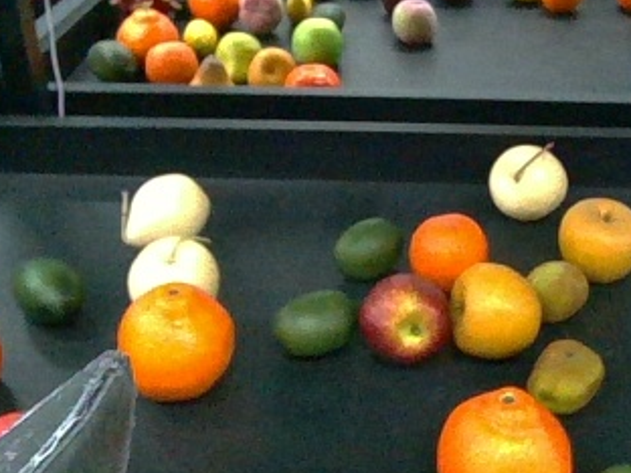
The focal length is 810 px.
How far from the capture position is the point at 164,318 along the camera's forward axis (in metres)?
0.669

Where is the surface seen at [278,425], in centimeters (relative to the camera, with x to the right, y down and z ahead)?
(-2.9, 15.4, 66.8)

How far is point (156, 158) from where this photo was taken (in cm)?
101.0

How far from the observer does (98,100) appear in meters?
1.082

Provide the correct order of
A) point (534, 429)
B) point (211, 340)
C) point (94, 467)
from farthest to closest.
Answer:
1. point (211, 340)
2. point (534, 429)
3. point (94, 467)

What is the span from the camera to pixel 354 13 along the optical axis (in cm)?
148.4

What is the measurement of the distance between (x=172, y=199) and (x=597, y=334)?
0.448 meters

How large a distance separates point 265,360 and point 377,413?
11.9 cm

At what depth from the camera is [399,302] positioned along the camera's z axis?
2.276 feet

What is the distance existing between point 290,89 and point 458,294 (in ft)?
1.494

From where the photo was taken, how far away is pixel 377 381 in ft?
2.303

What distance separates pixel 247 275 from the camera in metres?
0.844

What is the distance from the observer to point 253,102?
106.4cm

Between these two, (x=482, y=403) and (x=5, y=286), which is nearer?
(x=482, y=403)

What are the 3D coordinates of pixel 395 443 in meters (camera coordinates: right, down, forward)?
(0.064, 0.164, 0.643)

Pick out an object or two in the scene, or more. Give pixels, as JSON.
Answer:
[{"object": "shelf", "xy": [352, 142]}]

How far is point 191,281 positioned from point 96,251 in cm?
19.7

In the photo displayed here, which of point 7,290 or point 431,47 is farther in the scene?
point 431,47
